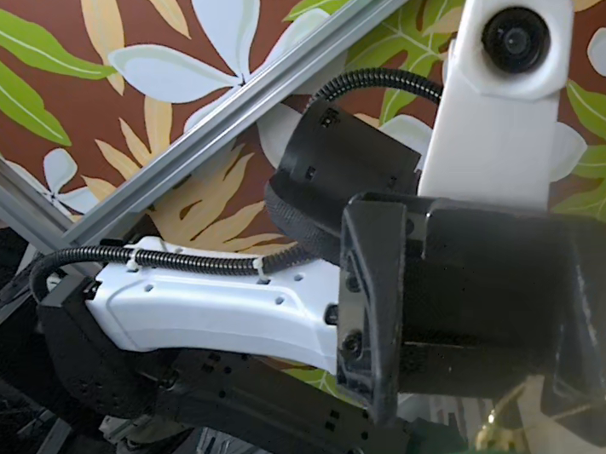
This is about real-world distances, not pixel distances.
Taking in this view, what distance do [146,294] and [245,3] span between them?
0.336 m

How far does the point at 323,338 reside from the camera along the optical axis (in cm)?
34.7

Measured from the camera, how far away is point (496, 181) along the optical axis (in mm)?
207

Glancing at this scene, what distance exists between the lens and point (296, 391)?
48.5 cm

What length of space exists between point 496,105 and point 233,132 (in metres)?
0.502

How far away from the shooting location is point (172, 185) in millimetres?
702

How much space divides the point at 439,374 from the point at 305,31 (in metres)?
0.490

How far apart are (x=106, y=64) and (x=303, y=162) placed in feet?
1.469

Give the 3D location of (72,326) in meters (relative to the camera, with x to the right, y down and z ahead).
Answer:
(-0.145, 0.065, 0.446)

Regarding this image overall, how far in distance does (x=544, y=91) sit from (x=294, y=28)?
0.485 metres

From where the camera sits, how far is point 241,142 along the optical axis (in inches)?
27.58

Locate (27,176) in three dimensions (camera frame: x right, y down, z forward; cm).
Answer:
(-27.5, -4.5, 74.0)

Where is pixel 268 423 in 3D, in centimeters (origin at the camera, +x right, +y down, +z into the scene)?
(-2.3, 14.6, 47.1)

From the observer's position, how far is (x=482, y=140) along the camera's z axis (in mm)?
199

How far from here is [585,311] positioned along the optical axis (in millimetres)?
153

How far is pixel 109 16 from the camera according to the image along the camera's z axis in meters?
0.659

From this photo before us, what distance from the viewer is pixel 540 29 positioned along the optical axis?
0.176 meters

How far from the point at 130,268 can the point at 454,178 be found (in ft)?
0.881
